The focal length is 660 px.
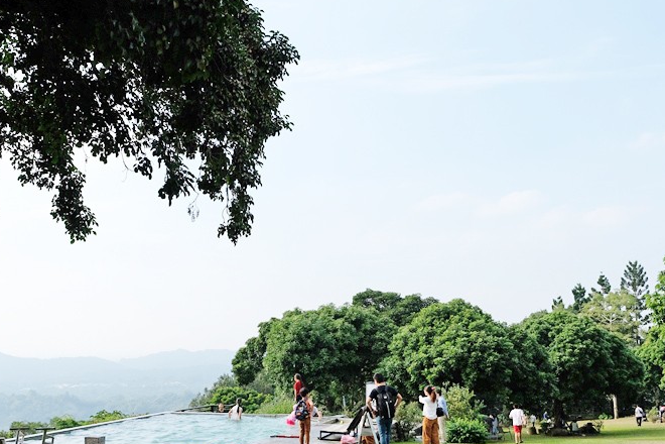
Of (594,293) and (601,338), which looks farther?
(594,293)

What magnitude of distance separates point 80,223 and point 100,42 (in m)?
4.74

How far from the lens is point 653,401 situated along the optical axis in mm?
62315

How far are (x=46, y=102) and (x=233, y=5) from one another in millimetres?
3664

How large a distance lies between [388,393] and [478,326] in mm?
14909

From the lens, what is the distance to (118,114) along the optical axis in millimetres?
9416

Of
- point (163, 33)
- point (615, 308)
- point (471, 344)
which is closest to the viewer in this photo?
point (163, 33)

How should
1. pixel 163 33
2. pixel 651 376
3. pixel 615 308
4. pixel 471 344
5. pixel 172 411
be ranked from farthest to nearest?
1. pixel 615 308
2. pixel 651 376
3. pixel 172 411
4. pixel 471 344
5. pixel 163 33

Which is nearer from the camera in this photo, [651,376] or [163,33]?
[163,33]

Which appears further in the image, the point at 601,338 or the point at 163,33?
the point at 601,338

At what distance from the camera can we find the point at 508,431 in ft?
95.0

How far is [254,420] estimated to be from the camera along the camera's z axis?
27742mm

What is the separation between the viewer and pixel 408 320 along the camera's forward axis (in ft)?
154

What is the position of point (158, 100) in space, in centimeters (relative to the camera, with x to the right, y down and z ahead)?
(-242, -169, 927)

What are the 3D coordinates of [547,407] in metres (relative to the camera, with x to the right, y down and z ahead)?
(10.97, 9.42, 32.99)

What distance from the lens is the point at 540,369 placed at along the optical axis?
29.8 metres

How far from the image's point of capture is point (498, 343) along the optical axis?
26.3 meters

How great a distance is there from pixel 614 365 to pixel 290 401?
16.3 m

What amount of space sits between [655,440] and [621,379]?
351 inches

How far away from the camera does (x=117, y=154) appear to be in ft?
32.5

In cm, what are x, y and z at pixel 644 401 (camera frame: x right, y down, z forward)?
(2824, 1619, 5825)

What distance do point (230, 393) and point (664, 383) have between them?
21914 millimetres

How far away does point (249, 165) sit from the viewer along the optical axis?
9.63 meters
